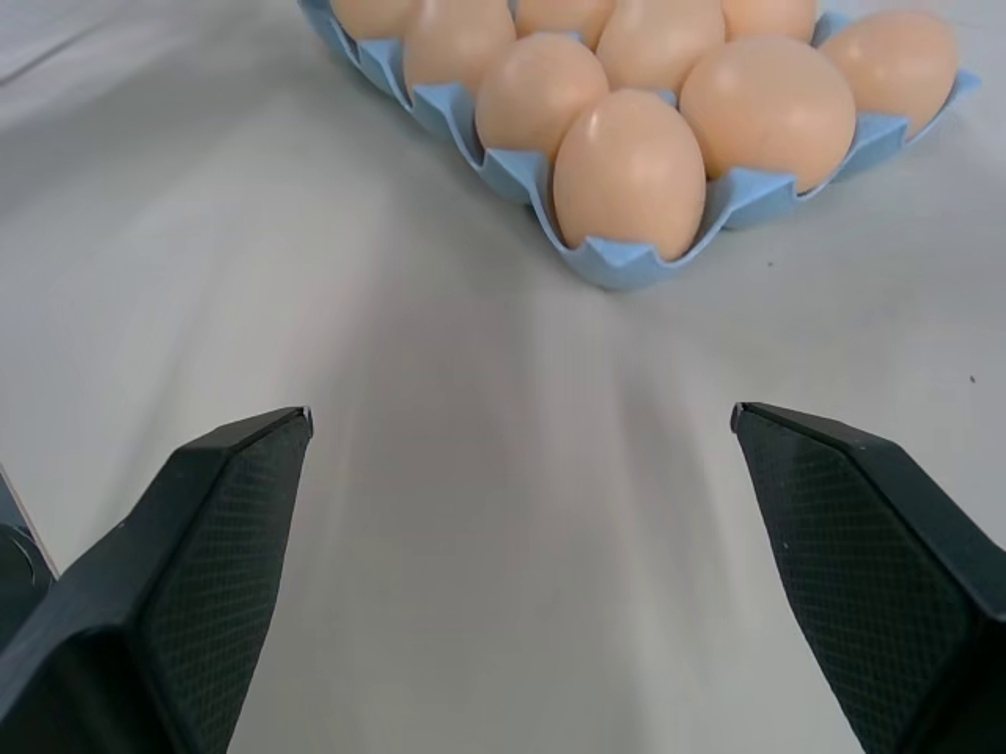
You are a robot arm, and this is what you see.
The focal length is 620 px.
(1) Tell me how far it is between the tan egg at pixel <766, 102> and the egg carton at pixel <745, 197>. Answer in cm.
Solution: 2.9
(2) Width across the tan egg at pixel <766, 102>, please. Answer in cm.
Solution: 4.6
